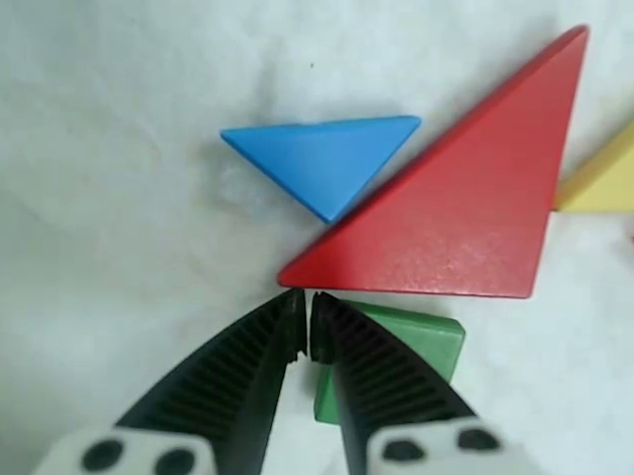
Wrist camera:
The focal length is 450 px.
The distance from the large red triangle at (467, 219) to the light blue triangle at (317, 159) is 4.3 cm.
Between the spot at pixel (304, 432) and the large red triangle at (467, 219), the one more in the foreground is the large red triangle at (467, 219).
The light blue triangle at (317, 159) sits 10.9 cm from the camera.
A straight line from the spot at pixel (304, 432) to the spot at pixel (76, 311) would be 7.6 cm long.
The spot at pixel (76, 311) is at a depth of 12.5 cm.
